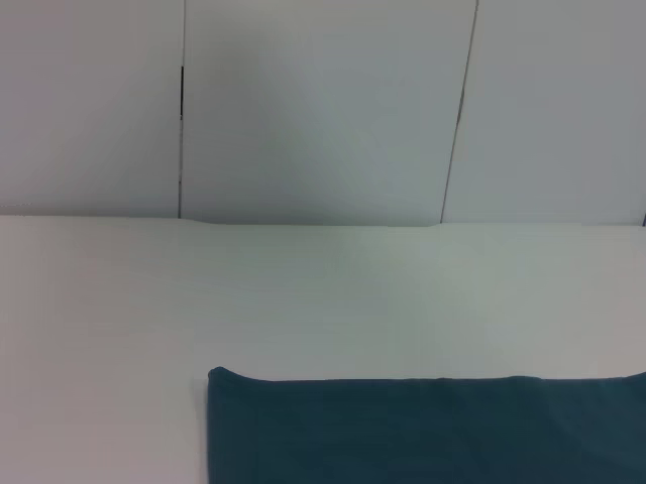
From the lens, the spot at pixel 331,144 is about 87.2 centimeters away.
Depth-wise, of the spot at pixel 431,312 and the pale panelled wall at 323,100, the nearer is the spot at pixel 431,312.
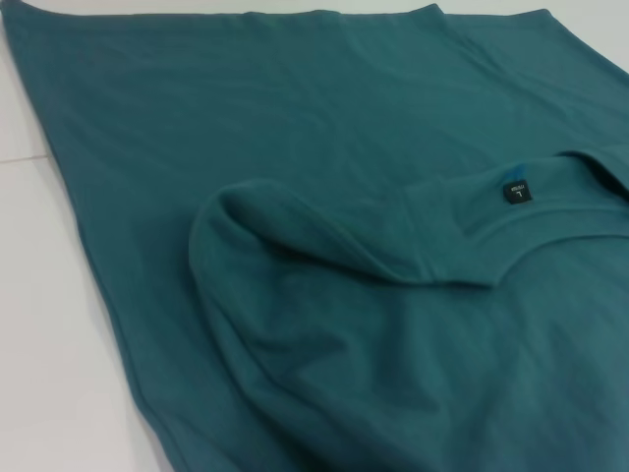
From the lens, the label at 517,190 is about 42.3 centimeters away.
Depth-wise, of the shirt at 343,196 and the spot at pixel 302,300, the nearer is the spot at pixel 302,300.
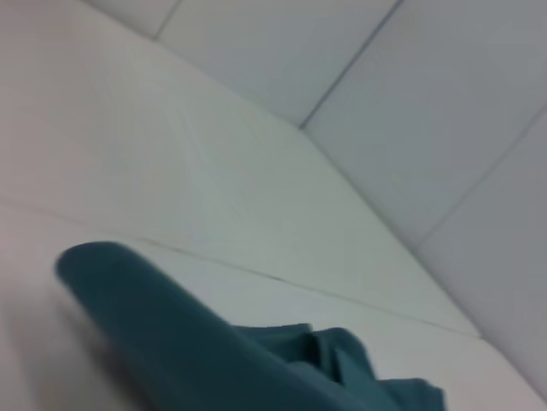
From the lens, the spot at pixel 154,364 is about 28.0 centimeters away.
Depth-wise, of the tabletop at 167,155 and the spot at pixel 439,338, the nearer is the tabletop at 167,155.
